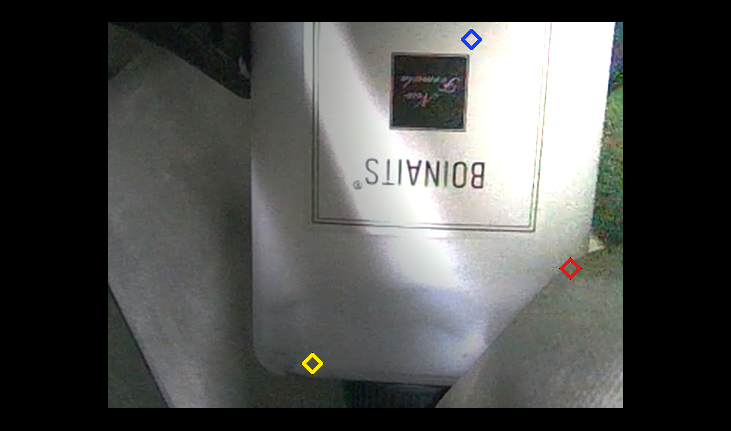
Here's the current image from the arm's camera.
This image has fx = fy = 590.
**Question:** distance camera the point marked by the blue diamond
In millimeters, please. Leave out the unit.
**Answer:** 109

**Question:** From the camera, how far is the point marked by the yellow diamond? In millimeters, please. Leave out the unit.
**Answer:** 133

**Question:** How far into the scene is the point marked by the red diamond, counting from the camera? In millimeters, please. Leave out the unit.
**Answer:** 120

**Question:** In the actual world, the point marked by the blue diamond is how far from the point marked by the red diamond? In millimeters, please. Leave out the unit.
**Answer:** 50

